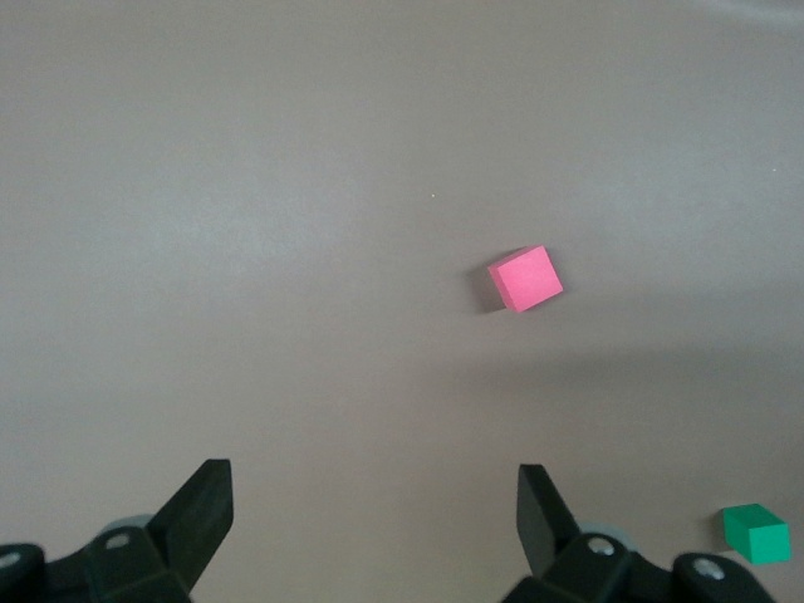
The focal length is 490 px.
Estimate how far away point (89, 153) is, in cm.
60.1
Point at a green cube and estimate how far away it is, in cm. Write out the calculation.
Location: (758, 534)
Edges: (753, 504), (760, 562)
Apparent span = √((760 - 753)² + (562 - 504)²) = 58 px
Physical span ≈ 7.4 cm
Distance from the camera = focal length × physical span / apparent span = 490 × 7.4 / 58 = 62.5 cm
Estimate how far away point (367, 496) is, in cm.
65.2
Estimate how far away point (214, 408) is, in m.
0.64
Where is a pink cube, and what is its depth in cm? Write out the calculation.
Location: (525, 279)
Edges: (499, 290), (552, 266)
Apparent span = √((552 - 499)² + (290 - 266)²) = 58 px
Physical span ≈ 6.6 cm
Distance from the camera = focal length × physical span / apparent span = 490 × 6.6 / 58 = 55.8 cm
